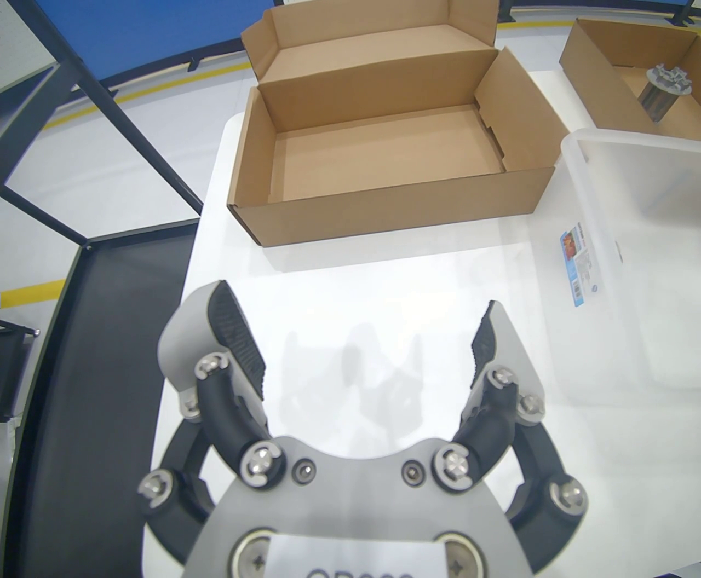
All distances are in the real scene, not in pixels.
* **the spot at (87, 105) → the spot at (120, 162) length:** 847 millimeters
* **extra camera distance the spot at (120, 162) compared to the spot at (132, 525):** 803 millimeters
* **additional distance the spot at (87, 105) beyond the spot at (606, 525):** 1288 millimeters
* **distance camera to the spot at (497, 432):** 69 millimeters
